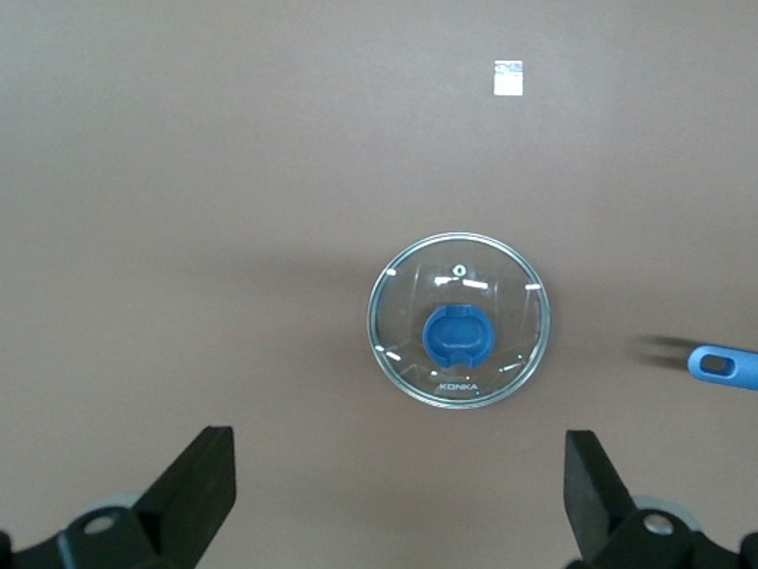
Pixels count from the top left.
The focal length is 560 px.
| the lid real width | 0.169m |
